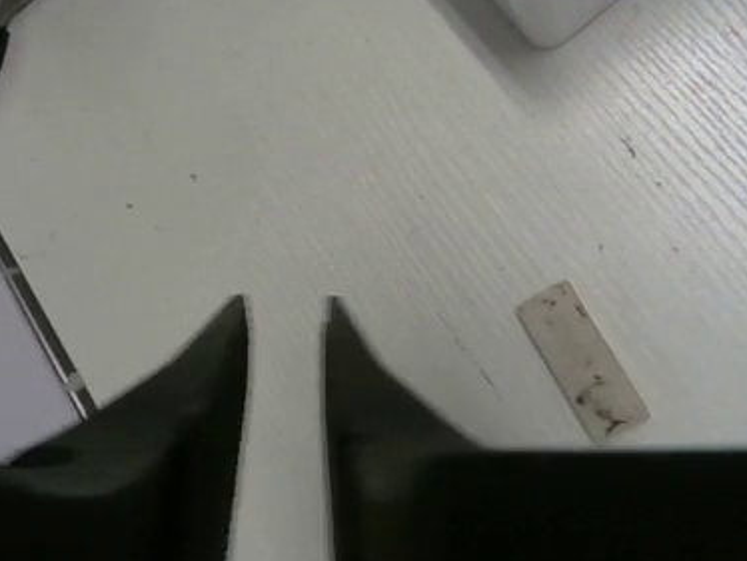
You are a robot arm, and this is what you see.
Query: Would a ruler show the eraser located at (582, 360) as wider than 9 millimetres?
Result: yep
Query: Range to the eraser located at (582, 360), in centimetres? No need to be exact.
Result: 28 centimetres
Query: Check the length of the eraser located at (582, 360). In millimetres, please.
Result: 54 millimetres
